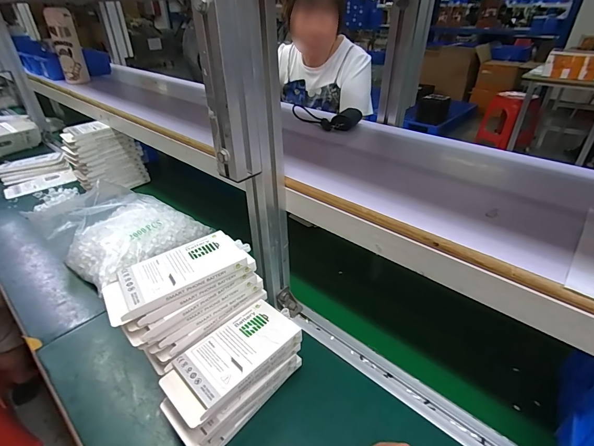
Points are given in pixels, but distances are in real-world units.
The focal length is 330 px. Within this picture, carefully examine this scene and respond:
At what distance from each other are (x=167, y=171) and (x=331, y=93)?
60.9cm

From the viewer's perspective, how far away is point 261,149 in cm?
41.3

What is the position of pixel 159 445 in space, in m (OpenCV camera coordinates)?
(-0.160, 0.259, 0.391)

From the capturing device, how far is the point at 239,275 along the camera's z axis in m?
0.403

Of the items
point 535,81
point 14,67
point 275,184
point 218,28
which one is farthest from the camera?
point 535,81

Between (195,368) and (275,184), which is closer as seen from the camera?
(195,368)

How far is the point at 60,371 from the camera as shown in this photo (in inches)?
18.54

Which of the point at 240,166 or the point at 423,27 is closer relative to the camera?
the point at 240,166

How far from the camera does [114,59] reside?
1261mm

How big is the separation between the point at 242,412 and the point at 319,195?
27.9cm

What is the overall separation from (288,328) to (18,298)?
0.511 meters

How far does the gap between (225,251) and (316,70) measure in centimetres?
95.4

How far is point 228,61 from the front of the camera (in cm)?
33.5

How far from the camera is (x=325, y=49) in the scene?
3.527 feet

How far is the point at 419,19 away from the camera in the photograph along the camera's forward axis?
0.565m

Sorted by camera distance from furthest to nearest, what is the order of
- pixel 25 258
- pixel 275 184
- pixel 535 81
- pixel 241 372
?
pixel 535 81
pixel 25 258
pixel 275 184
pixel 241 372

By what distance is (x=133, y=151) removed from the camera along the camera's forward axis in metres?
0.874

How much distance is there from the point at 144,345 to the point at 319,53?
3.346 feet

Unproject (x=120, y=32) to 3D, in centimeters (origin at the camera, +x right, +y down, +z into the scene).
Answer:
(-66.4, -71.7, 126.1)

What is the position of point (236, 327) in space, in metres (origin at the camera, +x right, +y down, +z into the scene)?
(-0.075, 0.130, 0.414)

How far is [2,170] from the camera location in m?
0.971

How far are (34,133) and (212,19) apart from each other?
3.761 ft

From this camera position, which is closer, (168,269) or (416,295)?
(168,269)
